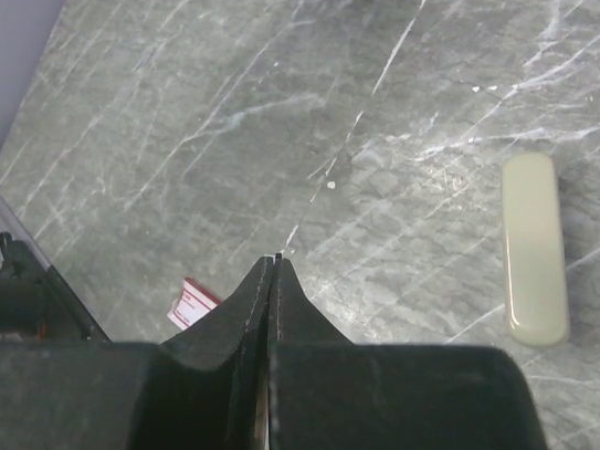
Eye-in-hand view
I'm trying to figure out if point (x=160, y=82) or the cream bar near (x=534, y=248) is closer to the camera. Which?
cream bar near (x=534, y=248)
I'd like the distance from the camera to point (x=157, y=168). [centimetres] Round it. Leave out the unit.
44
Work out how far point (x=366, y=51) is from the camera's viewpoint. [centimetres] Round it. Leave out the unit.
34
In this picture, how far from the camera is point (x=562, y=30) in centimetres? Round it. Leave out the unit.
27
